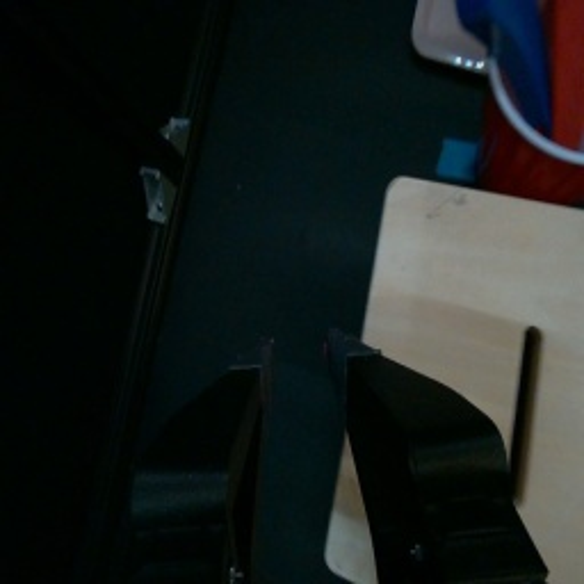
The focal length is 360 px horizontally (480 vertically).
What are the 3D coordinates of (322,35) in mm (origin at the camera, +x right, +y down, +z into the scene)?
(29, -184, 337)

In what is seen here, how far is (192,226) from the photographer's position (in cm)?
34.6

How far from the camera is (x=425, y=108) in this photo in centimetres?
30.7

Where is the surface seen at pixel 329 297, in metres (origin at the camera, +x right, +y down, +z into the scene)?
(0.032, 0.003, 0.307)

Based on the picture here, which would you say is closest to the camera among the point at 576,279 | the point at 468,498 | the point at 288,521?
the point at 468,498

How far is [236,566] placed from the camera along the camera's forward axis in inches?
3.01

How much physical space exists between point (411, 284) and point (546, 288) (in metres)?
0.059

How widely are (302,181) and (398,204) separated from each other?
15.5 centimetres

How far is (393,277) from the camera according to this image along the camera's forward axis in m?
0.178

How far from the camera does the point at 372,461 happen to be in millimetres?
111

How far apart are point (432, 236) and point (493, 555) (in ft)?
0.426

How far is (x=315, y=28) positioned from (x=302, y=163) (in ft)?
0.336

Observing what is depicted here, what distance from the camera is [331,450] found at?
290mm

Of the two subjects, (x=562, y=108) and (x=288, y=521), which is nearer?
(x=562, y=108)

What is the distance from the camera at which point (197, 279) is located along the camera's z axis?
33.9cm

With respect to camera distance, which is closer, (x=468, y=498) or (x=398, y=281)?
(x=468, y=498)

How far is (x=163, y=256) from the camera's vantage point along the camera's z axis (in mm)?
348

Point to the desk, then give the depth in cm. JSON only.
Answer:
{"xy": [297, 208], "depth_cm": 32.3}
